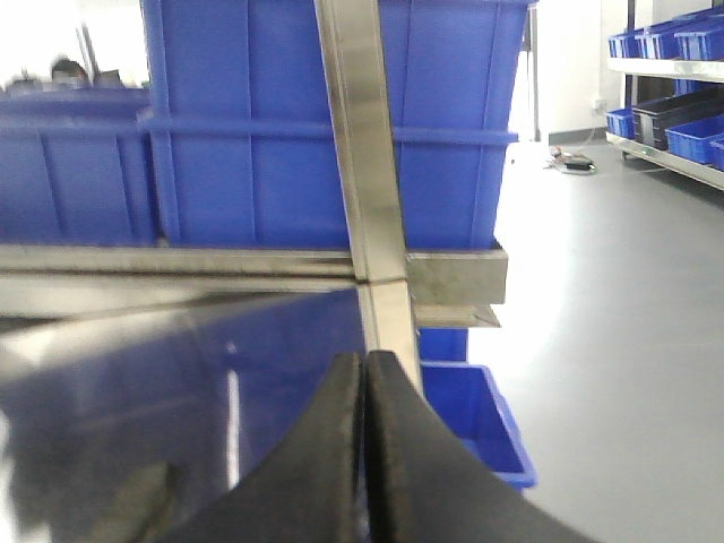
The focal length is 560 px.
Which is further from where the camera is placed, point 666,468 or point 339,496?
point 666,468

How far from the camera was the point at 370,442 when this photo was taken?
0.312 ft

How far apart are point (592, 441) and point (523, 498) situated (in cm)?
173.9

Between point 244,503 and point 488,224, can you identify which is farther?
point 488,224

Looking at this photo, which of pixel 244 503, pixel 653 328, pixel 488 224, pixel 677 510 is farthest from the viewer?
pixel 653 328

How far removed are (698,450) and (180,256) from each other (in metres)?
1.494

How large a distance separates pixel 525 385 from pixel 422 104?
145.6 centimetres

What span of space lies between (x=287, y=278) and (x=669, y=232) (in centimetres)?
289.2

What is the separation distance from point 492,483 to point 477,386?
125.2cm

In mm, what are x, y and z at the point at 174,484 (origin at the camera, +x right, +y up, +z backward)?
(-122, -152, -370)

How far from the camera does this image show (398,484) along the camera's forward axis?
2.74 inches

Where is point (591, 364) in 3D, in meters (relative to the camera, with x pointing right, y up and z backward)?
(0.807, -0.388, -1.970)

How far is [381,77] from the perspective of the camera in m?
0.574

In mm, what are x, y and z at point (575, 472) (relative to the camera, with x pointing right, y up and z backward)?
(573, -584, -1506)

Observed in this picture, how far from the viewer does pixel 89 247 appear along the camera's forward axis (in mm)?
710

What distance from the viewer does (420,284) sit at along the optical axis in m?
0.712

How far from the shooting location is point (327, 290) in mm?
658

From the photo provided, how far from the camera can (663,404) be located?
1714 millimetres

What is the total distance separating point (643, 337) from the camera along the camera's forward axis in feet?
6.837

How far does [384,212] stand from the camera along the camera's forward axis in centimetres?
62.3

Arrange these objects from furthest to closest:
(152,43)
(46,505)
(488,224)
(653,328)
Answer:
(653,328) → (488,224) → (152,43) → (46,505)

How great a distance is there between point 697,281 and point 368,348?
2427 mm

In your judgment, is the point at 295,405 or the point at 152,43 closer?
the point at 295,405
